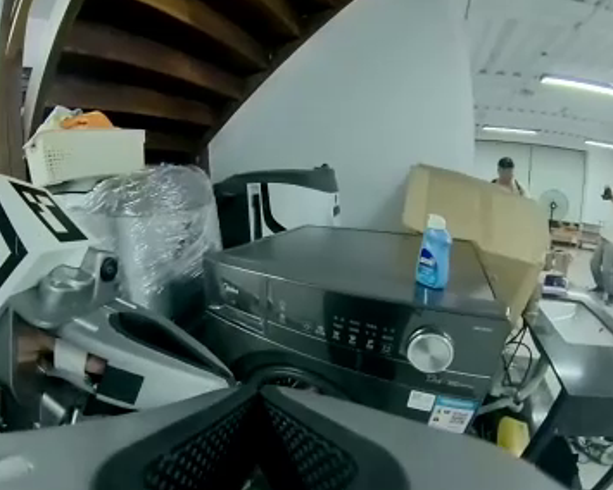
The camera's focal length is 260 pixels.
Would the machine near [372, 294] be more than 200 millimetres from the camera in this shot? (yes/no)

Yes.

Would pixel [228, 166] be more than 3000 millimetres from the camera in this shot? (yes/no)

No.

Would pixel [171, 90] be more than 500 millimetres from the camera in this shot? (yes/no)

Yes.

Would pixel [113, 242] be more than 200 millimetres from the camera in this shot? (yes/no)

Yes.

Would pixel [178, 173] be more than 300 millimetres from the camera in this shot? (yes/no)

Yes.

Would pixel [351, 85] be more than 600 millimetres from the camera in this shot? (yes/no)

Yes.

